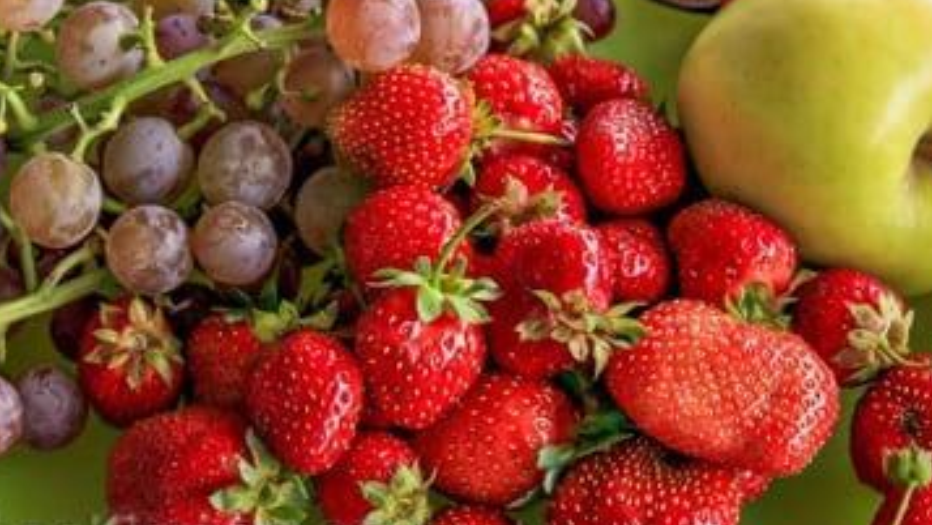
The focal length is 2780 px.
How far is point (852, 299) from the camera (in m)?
0.564
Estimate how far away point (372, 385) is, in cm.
53.8
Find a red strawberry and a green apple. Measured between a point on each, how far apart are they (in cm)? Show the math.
Red strawberry: pixel (724, 387), depth ~ 53.2 cm
Green apple: pixel (870, 116), depth ~ 57.0 cm
Gap across the image ~ 6.2 cm
Depth gap = 57.0 - 53.2 = 3.8 cm
Distance = sqrt(gap across the image**2 + depth gap**2) = sqrt(6.2**2 + 3.8**2) = 7.3 cm
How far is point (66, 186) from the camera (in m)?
0.552
